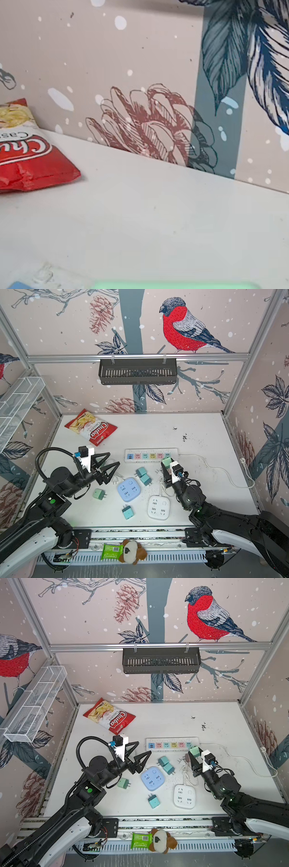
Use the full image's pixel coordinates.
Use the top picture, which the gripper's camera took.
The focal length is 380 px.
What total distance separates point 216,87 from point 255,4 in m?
0.137

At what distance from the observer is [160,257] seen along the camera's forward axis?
17.35 inches

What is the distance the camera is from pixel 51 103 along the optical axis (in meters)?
0.796

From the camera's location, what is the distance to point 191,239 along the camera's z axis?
1.544 ft

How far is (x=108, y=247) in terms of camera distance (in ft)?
1.483

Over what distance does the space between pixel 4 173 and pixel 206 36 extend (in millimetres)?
362

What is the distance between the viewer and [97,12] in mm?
692

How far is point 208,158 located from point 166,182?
116 millimetres

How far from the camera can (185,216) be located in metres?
0.514

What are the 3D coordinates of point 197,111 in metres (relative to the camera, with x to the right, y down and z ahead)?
(0.095, -0.055, 0.659)

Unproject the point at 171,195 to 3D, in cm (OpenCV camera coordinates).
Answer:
(4.2, 6.9, 56.1)

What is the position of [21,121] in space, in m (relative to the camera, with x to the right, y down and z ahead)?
(-0.200, -0.037, 0.660)

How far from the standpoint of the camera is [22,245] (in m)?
0.451

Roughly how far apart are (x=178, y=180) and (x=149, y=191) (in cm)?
6.1

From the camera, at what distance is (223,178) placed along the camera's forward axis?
60.9 centimetres

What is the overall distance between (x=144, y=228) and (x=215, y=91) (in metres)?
0.262

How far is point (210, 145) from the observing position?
2.177ft
